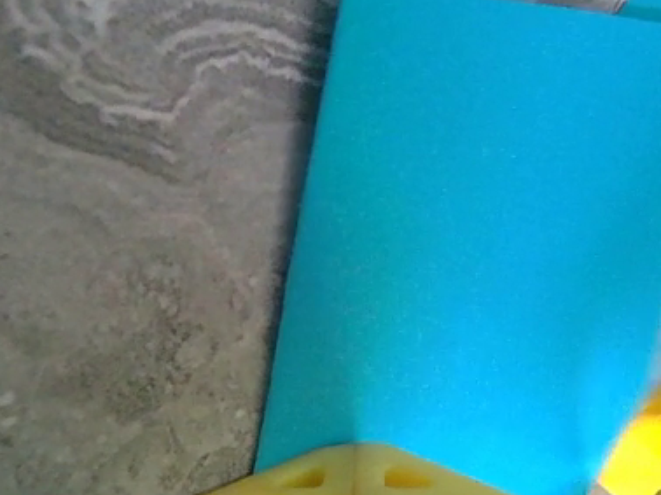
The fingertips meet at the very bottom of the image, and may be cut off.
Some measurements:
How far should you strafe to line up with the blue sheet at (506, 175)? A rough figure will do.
Approximately 2 centimeters right.
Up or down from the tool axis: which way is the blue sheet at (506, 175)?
Shift up.
